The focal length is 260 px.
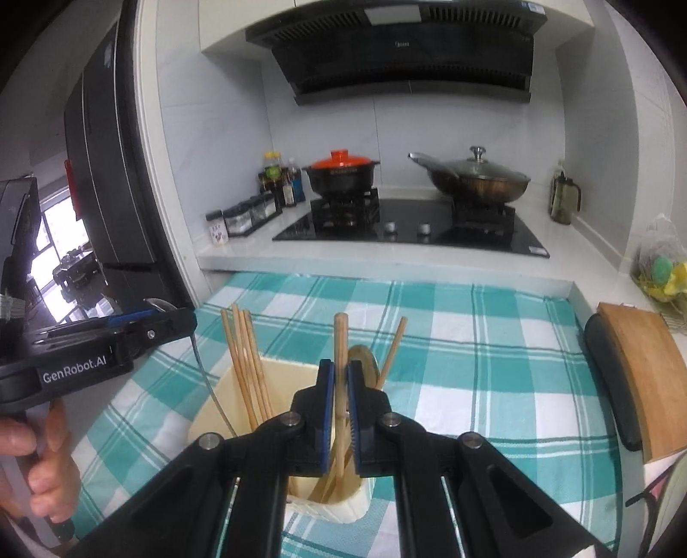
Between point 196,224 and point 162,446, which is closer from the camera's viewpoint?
point 162,446

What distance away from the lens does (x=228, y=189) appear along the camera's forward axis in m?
0.84

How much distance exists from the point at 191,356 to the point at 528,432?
1.901 feet

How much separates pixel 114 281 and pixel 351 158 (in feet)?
4.38

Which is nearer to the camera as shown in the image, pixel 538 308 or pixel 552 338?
pixel 552 338

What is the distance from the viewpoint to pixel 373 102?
814mm

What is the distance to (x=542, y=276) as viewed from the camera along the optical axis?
0.43m

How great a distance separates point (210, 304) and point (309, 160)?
2.538 feet

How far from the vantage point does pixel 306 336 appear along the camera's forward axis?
0.47 meters

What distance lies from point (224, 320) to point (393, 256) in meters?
0.41

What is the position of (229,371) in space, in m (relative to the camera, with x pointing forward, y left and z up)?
(0.253, 0.114, -0.078)

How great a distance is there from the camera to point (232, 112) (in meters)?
0.75

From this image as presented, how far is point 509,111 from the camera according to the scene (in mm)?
640

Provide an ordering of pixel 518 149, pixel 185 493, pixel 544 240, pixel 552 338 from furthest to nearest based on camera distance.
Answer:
1. pixel 518 149
2. pixel 544 240
3. pixel 552 338
4. pixel 185 493

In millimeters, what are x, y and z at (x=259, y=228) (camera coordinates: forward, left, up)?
(857, 271, 233)

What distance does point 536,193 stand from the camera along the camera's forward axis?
30.38 inches

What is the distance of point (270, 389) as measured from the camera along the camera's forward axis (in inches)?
10.16

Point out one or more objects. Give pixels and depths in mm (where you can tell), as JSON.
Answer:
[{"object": "holder", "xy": [344, 507], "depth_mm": 143}, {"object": "chopstick", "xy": [341, 344]}]
